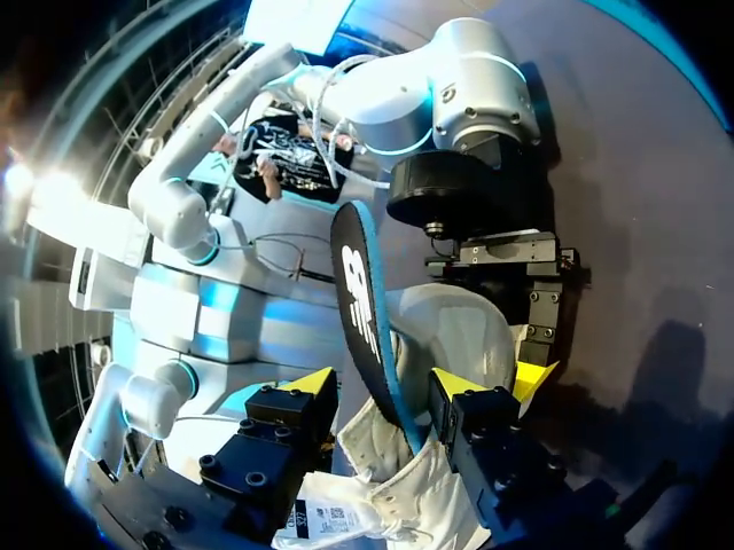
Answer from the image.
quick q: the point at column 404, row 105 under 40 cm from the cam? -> yes
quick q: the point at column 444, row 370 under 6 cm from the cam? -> no
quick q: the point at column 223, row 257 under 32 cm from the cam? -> no
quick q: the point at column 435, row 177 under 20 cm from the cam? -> yes
